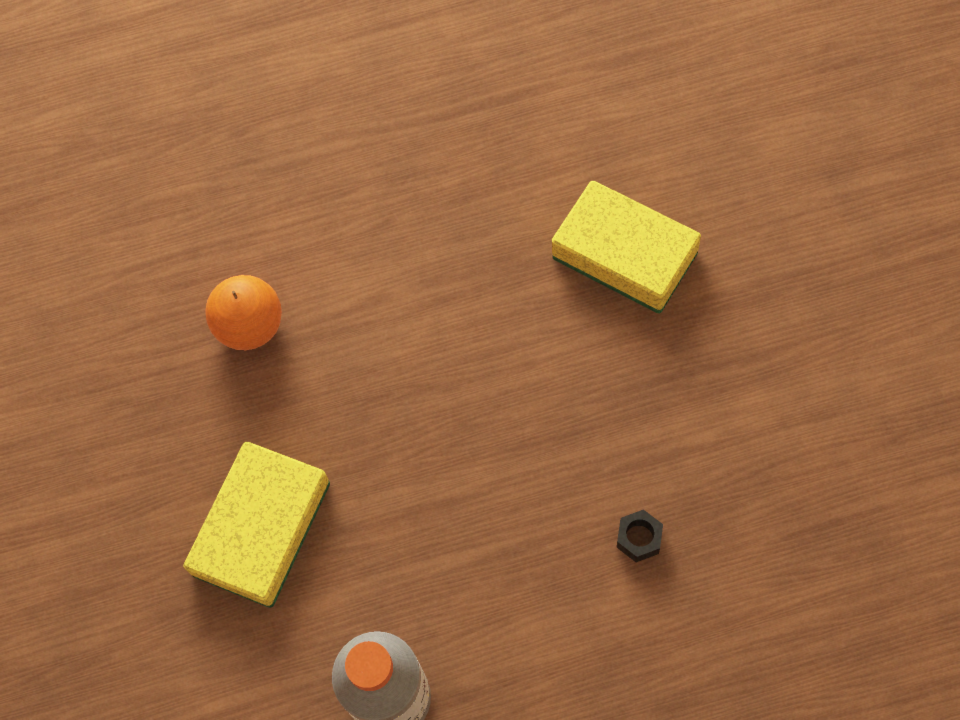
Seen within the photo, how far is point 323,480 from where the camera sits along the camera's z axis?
1.063 meters

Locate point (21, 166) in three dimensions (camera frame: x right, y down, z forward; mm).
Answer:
(-401, -169, 1217)

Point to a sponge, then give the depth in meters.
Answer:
(257, 524), 1.047 meters

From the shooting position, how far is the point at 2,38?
1.273 meters

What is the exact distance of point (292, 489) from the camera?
41.60 inches

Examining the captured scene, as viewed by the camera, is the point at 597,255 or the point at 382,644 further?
the point at 597,255

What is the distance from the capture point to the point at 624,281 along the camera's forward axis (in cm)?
111.0

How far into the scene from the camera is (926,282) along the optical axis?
3.688 ft

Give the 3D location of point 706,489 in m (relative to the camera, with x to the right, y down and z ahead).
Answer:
(0.174, 0.099, 1.067)

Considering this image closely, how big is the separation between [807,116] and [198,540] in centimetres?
61.7

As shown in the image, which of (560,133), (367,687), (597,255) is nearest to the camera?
(367,687)

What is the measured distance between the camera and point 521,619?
1.035 metres

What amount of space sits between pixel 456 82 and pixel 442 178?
98 mm

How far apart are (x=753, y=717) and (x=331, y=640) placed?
0.313 metres

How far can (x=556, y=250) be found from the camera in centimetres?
113.2

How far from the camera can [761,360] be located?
1106 mm

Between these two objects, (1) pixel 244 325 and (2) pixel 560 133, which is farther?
(2) pixel 560 133

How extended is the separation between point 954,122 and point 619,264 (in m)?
0.325
